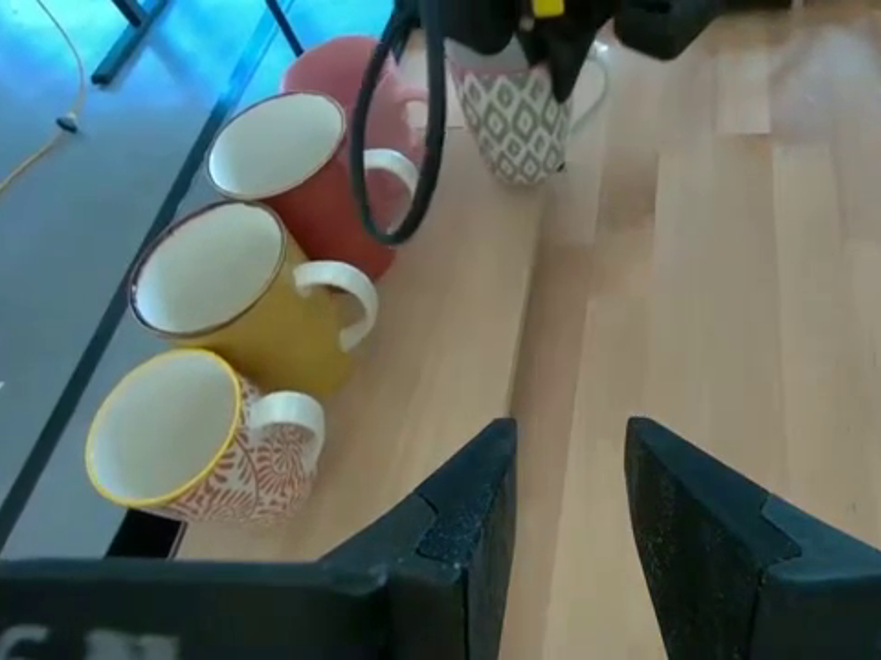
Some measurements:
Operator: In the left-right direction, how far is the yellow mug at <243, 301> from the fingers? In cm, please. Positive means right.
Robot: -15.3
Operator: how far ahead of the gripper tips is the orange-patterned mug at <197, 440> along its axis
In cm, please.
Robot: 17.1
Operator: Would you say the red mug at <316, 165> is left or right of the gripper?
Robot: left
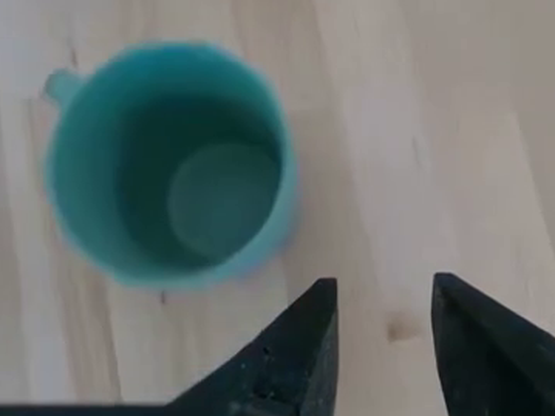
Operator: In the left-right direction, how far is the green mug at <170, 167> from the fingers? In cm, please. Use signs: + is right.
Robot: -9.6
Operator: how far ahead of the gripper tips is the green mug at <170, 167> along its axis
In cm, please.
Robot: 15.4
